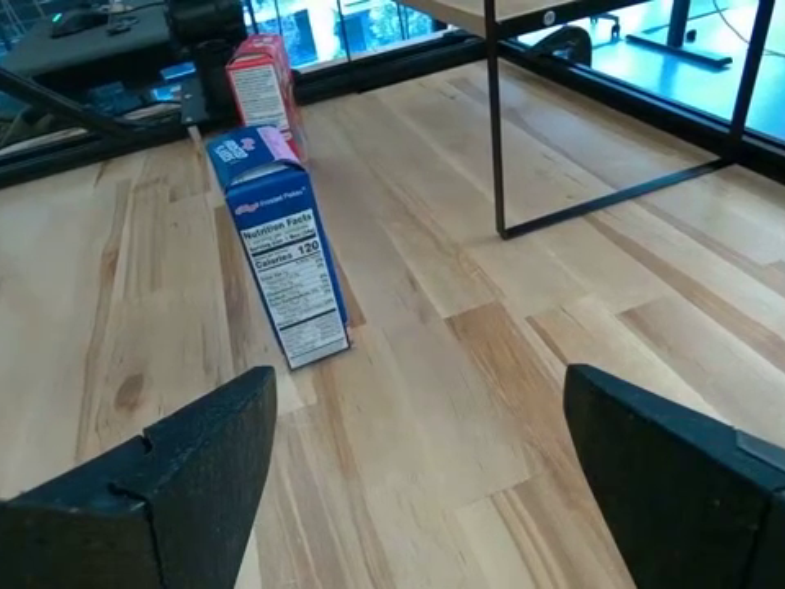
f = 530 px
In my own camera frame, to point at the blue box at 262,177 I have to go up.
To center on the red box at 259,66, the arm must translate left.
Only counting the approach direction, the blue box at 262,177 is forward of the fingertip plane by 155 mm.
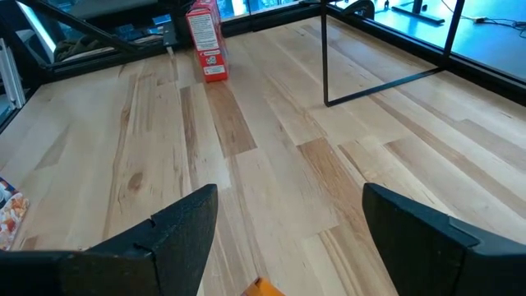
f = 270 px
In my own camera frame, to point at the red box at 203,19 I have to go up.
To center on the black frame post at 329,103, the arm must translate right.
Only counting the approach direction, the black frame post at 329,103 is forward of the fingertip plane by 290 mm.
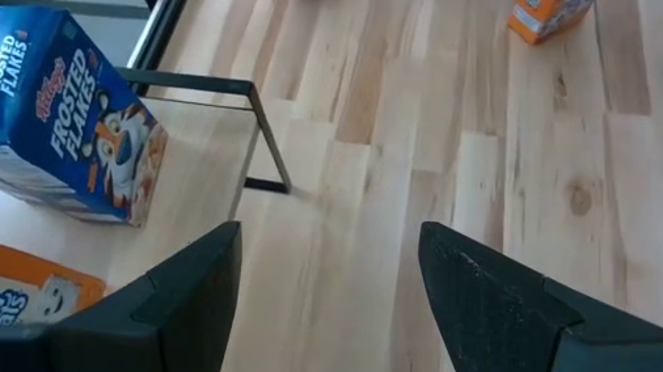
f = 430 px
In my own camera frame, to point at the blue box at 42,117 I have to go up.
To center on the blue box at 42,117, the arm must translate left.
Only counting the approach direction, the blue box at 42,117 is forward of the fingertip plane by 89 mm.
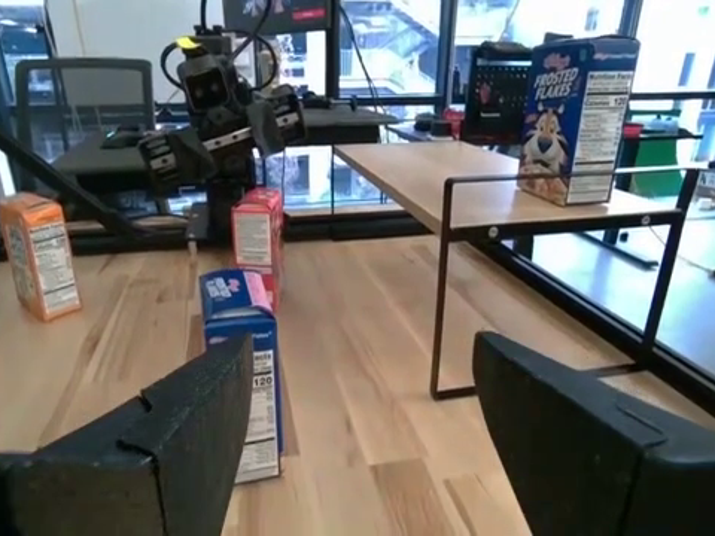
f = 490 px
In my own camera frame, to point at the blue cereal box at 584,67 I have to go up.
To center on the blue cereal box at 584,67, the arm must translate right.
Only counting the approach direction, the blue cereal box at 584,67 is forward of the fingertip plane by 282 mm.
